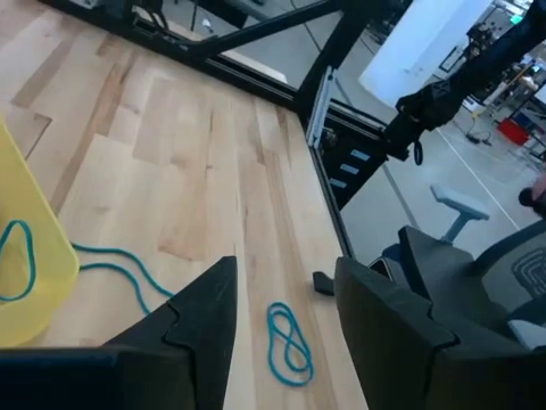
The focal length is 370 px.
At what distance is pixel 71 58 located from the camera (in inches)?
18.83

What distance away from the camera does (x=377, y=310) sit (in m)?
0.079

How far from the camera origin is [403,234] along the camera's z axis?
1.455 m

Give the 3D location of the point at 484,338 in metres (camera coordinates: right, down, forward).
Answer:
(0.035, 0.022, 0.062)

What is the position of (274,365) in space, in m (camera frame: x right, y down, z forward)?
(0.001, 0.135, 0.309)

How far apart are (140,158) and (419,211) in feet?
8.460

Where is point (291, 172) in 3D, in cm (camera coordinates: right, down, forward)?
(2.7, -4.8, 55.5)

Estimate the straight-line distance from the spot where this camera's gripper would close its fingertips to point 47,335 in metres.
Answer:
0.211

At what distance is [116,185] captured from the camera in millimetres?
361

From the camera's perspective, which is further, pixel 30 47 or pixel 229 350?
pixel 30 47

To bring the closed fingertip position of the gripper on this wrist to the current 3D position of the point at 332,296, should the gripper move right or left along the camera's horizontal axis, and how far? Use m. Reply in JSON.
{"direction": "right", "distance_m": 0.060}

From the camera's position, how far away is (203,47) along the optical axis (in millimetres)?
630

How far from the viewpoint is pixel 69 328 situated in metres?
0.246

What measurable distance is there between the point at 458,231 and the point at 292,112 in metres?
1.189

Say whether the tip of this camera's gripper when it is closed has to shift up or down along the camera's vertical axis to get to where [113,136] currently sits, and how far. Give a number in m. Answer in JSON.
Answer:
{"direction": "up", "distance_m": 0.099}

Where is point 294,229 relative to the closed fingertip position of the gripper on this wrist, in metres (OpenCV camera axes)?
(0.021, 0.010, 0.347)

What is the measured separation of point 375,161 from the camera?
828 millimetres

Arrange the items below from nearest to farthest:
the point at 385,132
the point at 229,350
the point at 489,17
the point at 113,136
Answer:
the point at 229,350
the point at 113,136
the point at 385,132
the point at 489,17

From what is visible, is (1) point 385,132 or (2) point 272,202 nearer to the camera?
(2) point 272,202

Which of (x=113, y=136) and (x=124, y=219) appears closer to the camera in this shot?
(x=124, y=219)

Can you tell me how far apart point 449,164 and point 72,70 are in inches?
154.70

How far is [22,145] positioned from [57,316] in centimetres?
18.4

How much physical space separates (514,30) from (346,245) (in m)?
0.496

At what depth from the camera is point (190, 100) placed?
55.6 cm

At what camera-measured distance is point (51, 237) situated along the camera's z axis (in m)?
0.227

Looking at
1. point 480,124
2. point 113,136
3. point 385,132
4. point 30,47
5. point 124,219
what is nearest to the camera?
point 124,219
